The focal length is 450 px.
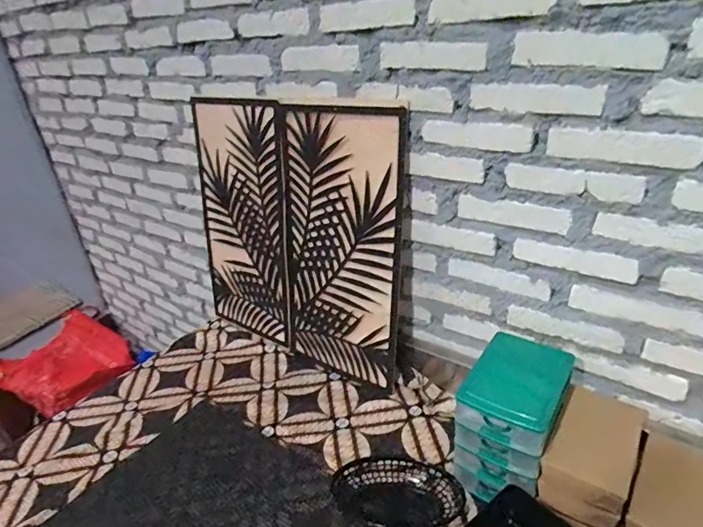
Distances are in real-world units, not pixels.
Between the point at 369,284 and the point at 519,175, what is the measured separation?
0.362m

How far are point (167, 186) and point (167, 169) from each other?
83 mm

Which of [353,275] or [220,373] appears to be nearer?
[353,275]

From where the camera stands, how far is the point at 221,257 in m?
1.185

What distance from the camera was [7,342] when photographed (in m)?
1.834

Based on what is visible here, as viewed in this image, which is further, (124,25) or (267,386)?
(124,25)

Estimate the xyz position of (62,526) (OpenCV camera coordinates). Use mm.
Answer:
(-478, 435, 752)

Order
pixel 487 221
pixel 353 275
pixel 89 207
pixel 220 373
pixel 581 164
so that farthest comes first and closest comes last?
pixel 89 207, pixel 220 373, pixel 353 275, pixel 487 221, pixel 581 164

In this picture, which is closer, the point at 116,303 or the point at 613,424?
the point at 613,424

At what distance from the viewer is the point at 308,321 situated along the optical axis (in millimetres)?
1058

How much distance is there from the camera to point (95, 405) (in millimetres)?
1002

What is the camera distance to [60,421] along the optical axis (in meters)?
0.962

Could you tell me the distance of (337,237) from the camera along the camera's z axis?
95.7 centimetres

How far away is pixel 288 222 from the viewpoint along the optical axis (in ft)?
3.346

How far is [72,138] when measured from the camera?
148.2 cm

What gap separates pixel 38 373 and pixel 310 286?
51.56 inches

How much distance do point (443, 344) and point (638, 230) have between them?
440 mm

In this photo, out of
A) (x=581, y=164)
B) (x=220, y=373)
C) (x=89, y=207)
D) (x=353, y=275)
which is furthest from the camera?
(x=89, y=207)

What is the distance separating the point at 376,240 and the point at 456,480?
0.454 meters

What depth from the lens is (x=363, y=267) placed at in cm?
93.6

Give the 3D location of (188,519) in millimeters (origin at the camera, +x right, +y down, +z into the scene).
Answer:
(-273, 428, 760)

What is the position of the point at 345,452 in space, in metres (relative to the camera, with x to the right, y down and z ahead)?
(-0.011, 0.356, 0.852)

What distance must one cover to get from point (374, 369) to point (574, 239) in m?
0.496
